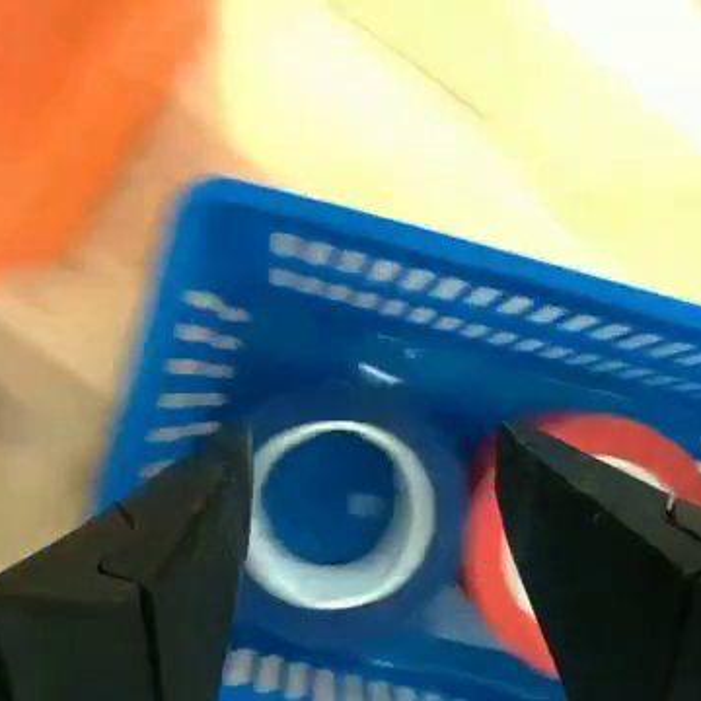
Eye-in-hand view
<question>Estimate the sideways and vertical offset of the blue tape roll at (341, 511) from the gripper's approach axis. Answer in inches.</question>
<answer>Left: 0.3 inches, down: 1.7 inches.</answer>
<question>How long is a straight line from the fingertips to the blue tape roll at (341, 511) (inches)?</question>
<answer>2.6 inches.</answer>
